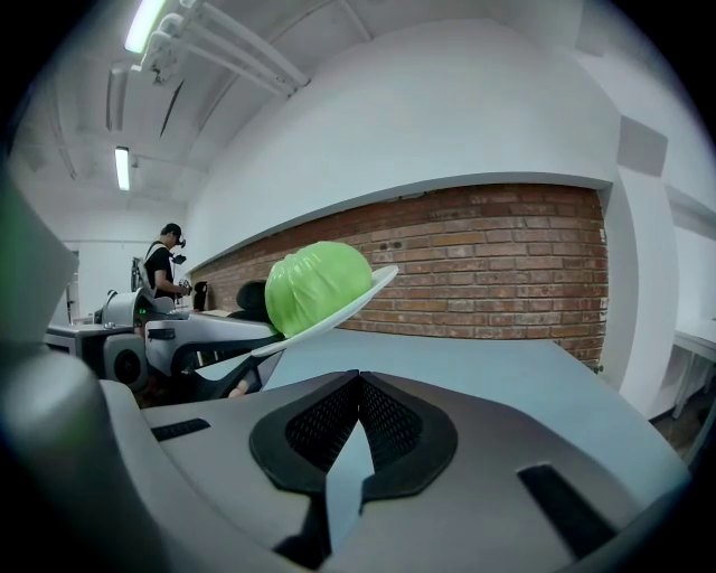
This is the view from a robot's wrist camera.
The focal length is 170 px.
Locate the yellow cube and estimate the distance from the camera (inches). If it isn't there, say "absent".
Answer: absent
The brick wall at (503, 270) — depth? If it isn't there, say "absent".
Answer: approx. 22.1 inches
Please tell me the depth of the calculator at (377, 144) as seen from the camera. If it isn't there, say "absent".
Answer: absent
